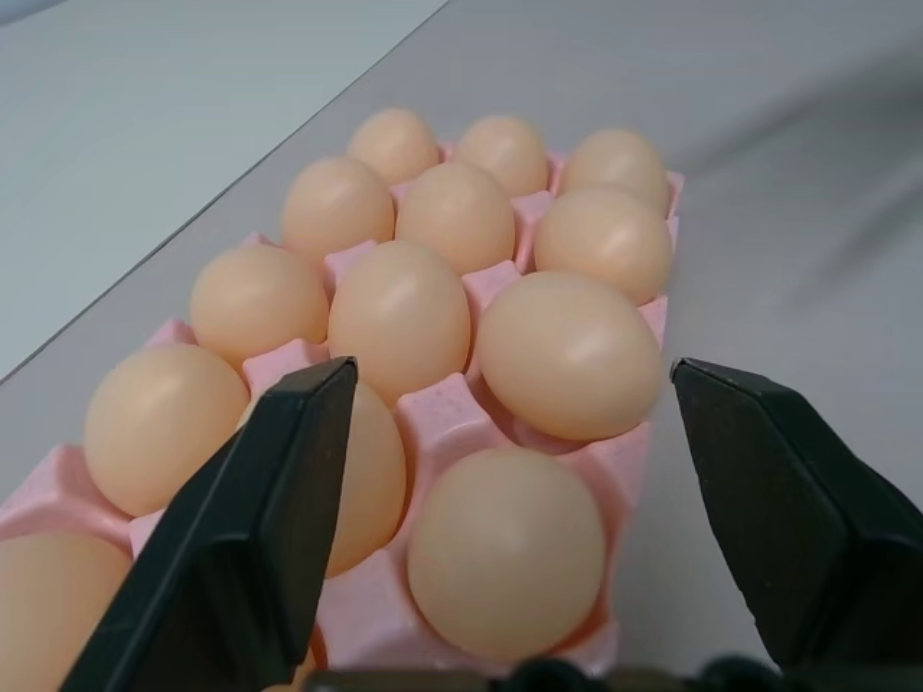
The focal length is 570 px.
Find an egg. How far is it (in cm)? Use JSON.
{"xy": [508, 539], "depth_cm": 10.0}
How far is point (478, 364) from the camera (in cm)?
14.9
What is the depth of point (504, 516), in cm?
10.2
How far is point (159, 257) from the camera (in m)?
0.235
